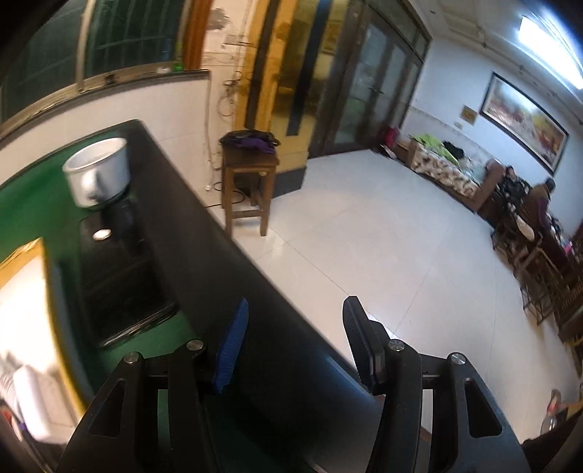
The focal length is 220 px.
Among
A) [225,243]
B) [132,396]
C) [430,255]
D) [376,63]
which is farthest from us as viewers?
[376,63]

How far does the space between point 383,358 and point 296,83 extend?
1419mm

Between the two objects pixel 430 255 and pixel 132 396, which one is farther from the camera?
pixel 430 255

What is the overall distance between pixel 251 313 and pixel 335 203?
5.643 feet

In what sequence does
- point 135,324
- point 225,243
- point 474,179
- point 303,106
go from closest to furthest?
1. point 135,324
2. point 225,243
3. point 303,106
4. point 474,179

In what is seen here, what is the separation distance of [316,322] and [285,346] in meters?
0.924

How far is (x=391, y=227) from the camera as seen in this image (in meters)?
1.737

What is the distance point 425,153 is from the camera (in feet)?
9.181

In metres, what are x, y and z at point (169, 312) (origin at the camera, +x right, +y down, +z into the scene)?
(-0.087, 0.047, 0.137)

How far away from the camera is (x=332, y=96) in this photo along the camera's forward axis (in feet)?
6.288

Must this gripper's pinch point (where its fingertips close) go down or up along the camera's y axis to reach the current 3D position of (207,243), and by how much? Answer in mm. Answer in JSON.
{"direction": "up", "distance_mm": 39}

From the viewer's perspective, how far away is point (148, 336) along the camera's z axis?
124 millimetres

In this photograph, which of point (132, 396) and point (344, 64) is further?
point (344, 64)

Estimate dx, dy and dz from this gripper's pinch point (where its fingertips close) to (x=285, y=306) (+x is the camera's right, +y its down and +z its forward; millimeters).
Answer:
(-7, 9, 36)

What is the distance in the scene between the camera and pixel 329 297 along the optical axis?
1.129 meters

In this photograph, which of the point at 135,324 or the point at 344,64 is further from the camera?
the point at 344,64

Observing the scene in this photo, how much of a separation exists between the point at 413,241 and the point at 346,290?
0.918 metres

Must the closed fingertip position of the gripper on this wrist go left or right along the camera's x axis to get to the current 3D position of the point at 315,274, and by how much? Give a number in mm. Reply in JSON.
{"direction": "right", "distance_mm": 124}

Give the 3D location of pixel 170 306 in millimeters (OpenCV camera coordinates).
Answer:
(-87, 44, 140)

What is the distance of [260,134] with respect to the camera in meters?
1.066

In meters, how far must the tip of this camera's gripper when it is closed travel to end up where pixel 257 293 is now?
0.047

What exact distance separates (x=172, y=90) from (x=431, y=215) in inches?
101.35

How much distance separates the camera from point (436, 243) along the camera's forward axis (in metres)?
1.743

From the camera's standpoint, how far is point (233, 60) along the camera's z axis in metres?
0.995

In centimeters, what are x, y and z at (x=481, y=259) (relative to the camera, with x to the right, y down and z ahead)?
(208.4, 14.2, 181.1)

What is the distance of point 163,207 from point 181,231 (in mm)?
47

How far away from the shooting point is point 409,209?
6.738ft
